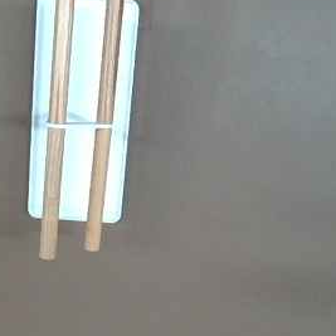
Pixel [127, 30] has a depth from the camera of 517 mm.
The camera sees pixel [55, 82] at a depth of 392 mm.
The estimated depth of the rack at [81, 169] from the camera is 495 mm.
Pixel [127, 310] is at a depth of 578 mm.
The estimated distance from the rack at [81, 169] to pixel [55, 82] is 125 mm.
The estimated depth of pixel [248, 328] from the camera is 607 mm.
